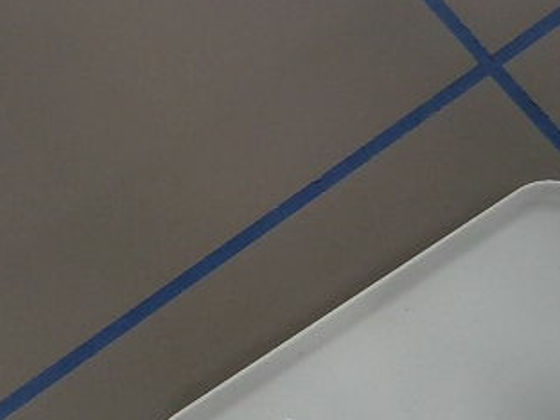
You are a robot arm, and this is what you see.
point (519, 139) camera depth (inches): 20.3
est. distance point (458, 167) to point (332, 94) (inches): 3.7
depth reading for point (8, 27) (inches): 22.7
distance from camera to point (42, 133) (inches): 21.7
